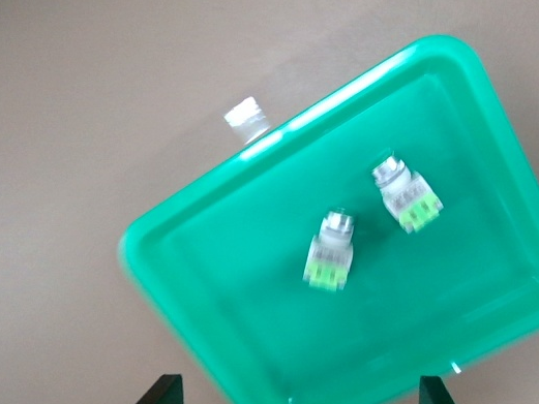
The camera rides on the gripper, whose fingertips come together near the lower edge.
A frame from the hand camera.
Tell me the sideways offset of the silver green-ended switch at pixel <330, 252> relative to the end effector. Answer in inches. Number only. Use signs: + is left. -0.5
How much further along its pointing direction must the tool tip go to reach the level of the silver green-ended switch at pixel <330, 252> in inches? Number only. 7.0
would 5 inches of forward travel leave the gripper short of the green tray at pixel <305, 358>
Write 1 for yes and 0 for no. 1
